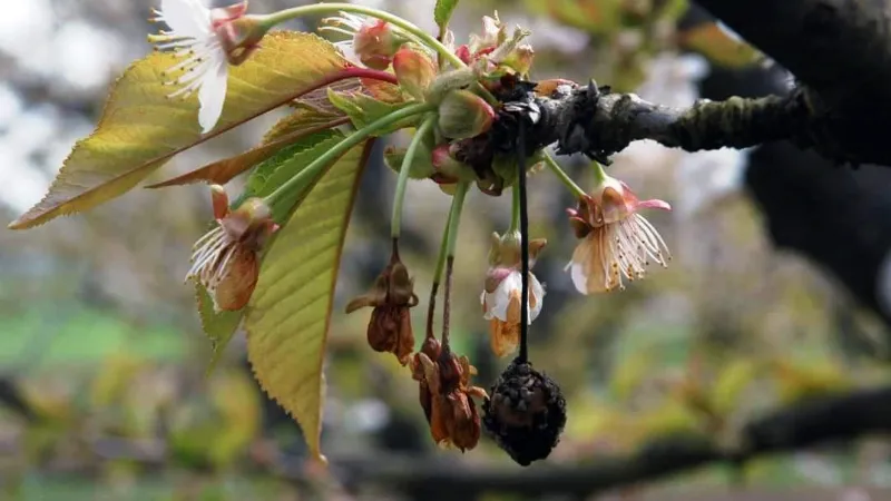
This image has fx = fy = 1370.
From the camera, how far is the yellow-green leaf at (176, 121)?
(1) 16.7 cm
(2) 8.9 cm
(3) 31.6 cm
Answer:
1
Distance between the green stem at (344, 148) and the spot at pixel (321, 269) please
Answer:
2.7 cm
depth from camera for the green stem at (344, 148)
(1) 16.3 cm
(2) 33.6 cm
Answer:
1
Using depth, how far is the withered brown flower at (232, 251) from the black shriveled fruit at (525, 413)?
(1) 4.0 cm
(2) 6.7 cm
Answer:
1
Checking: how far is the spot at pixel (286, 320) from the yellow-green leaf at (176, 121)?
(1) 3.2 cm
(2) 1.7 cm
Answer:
1
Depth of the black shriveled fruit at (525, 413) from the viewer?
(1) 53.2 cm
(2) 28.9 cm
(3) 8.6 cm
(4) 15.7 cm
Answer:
4
